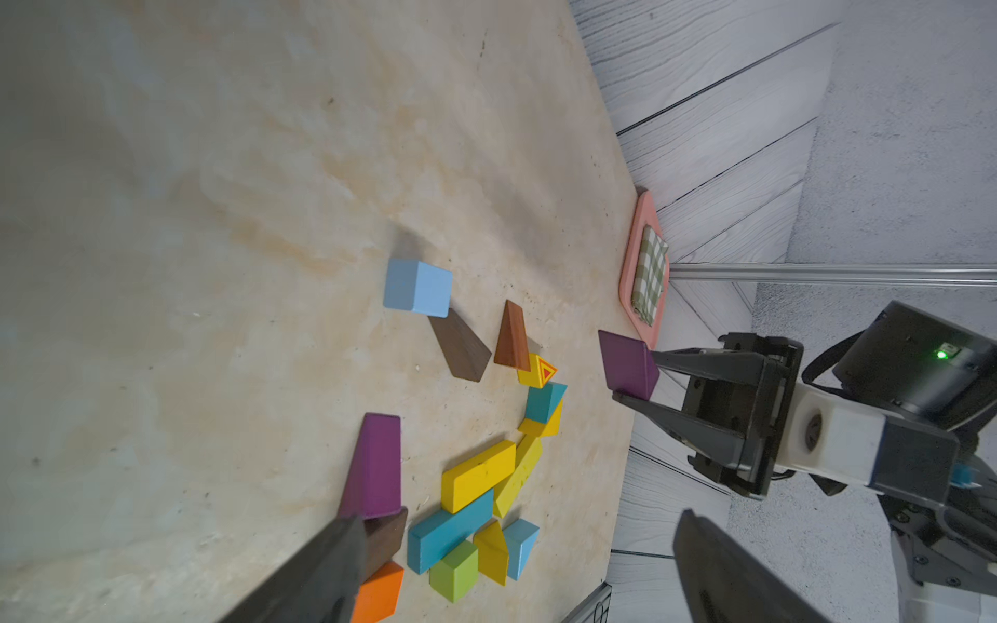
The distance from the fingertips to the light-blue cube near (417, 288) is 15.3cm.
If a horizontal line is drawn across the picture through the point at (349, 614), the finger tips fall above it.
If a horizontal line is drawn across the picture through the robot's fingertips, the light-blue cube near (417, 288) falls above it.
